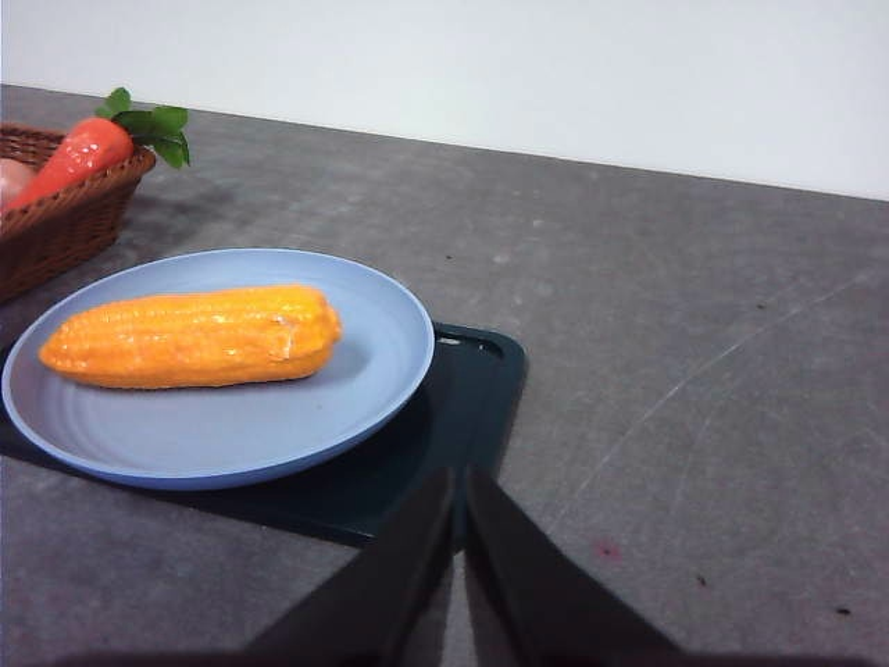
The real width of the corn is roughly 1.7 in.
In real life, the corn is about 5.5 in long.
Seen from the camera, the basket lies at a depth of 15.0 in.
